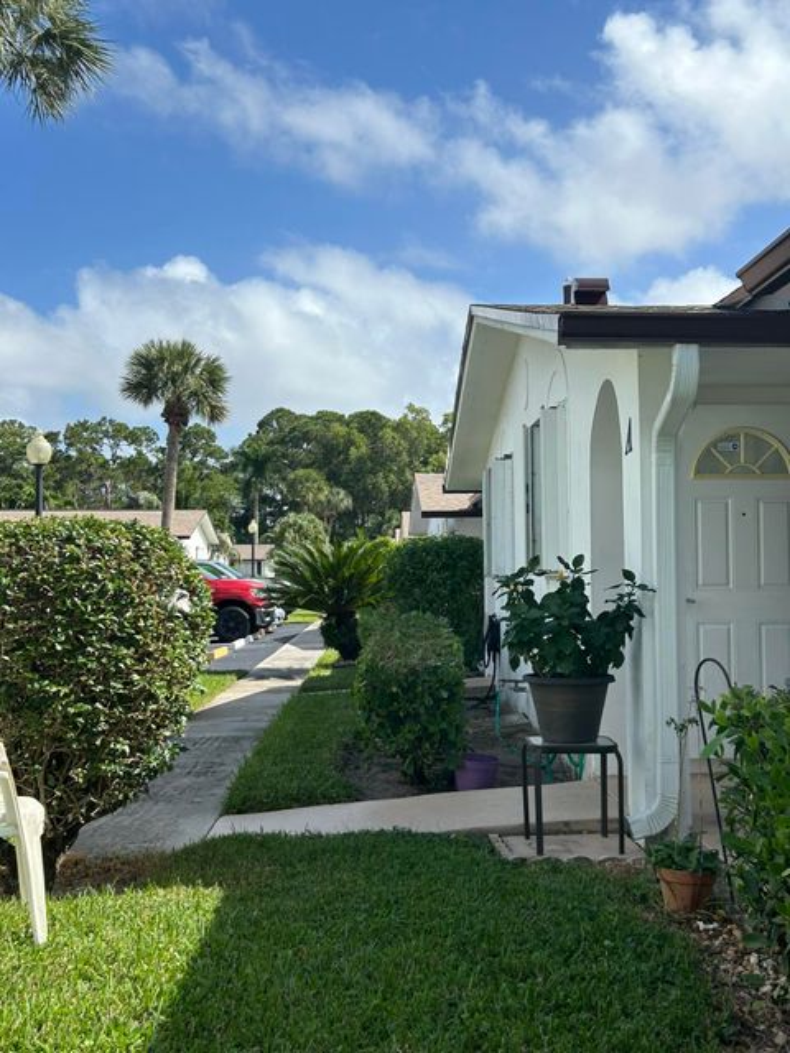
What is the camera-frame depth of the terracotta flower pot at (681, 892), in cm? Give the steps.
Edge pixels: (656, 878), (714, 878)
Actual size across the line of sight ≈ 24.1 cm
Apparent size = 714 - 656 = 58 px
Focal length ≈ 960 px
Depth = focal length * actual size / apparent size = 960 * 24.1 / 58 = 398.9 cm
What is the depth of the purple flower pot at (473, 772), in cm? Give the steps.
Edge pixels: (455, 772), (497, 772)
Actual size across the line of sight ≈ 29.2 cm
Apparent size = 497 - 455 = 42 px
Depth = focal length * actual size / apparent size = 960 * 29.2 / 42 = 667.4 cm
